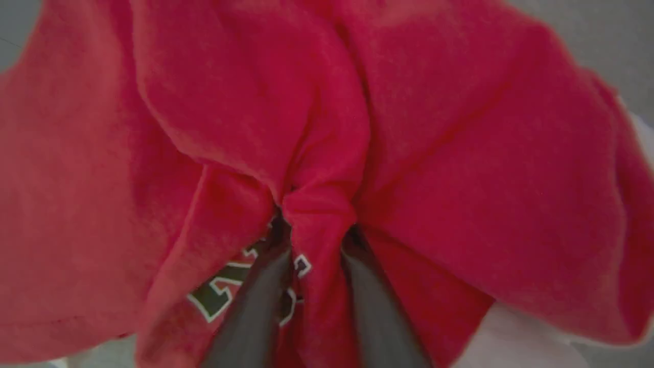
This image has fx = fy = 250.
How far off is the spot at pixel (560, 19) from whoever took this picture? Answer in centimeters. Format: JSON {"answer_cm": 11.8}
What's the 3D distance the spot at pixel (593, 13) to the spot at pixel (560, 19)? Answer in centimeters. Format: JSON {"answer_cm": 2.1}
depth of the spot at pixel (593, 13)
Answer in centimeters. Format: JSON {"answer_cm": 11.8}
